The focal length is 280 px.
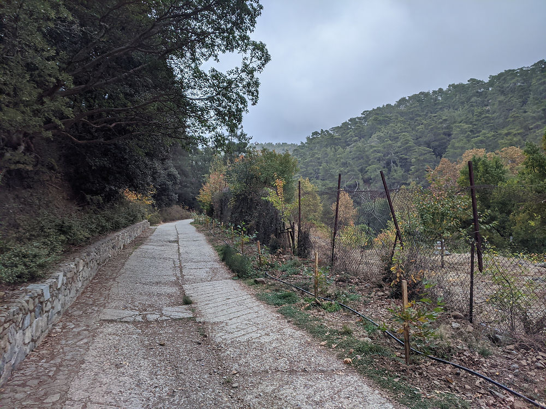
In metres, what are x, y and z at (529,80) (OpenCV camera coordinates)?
(40.84, -19.75, 44.62)

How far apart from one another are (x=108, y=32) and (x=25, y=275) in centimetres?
491

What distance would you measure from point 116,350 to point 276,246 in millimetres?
5733

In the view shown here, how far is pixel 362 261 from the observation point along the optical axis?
573cm

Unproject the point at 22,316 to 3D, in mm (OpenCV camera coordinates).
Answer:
(-2529, 1131, 2830)

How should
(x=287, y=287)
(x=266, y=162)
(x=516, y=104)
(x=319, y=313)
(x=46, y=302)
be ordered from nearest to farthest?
(x=46, y=302), (x=319, y=313), (x=287, y=287), (x=266, y=162), (x=516, y=104)

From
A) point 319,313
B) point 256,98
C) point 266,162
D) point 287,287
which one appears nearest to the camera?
point 319,313

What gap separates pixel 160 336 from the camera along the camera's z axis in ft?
12.1

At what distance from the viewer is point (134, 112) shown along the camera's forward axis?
684cm

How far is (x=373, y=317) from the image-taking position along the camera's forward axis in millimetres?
4000

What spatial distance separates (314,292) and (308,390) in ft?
8.35

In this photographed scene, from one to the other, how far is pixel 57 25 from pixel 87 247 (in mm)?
4354

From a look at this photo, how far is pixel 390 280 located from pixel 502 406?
283cm

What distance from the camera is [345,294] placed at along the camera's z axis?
15.8 feet

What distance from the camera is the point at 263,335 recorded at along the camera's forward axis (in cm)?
367

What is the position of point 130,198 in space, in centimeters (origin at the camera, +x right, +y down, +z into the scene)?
(-786, -32, 1552)

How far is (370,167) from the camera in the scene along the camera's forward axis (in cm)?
4991

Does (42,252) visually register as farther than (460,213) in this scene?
No

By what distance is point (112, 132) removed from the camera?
8227 mm

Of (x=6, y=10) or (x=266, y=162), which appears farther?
(x=266, y=162)

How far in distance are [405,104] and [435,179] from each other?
7866 cm

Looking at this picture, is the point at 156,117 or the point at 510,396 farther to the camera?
the point at 156,117

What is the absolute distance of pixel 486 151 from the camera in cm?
3519
